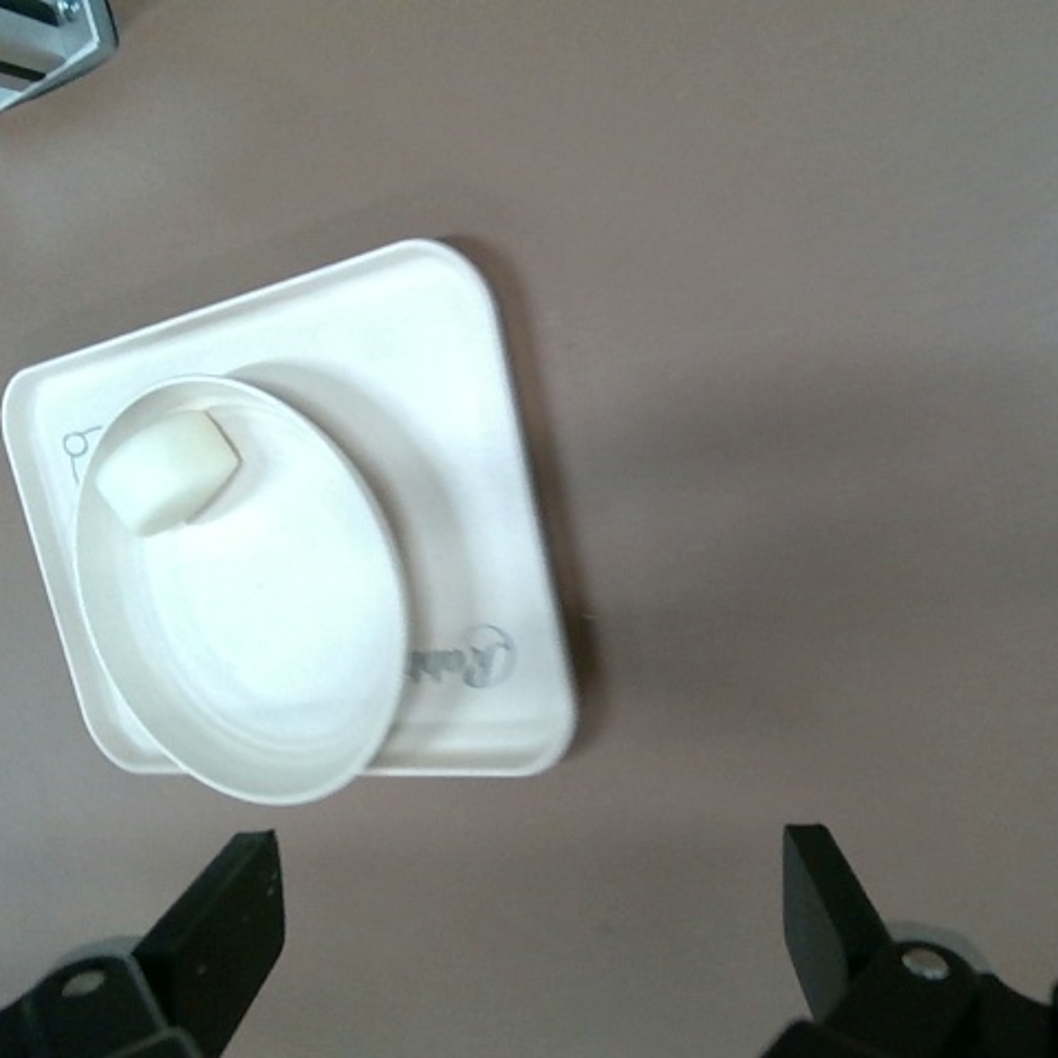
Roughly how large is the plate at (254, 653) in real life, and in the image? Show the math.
Actual size ≈ 20.0 cm
Opposite edges: (172, 384), (310, 798)
Size in pixels = √((310 - 172)² + (798 - 384)²) = 436 px
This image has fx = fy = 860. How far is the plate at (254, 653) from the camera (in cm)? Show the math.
Depth = focal length · actual size / size in pixels = 860 · 20.0 / 436 = 39.4 cm
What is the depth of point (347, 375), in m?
0.363
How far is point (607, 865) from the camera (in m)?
0.363
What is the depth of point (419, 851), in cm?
40.4
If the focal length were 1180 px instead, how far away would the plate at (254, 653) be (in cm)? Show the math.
Depth = focal length · actual size / size in pixels = 1180 · 20.0 / 436 = 54.1 cm
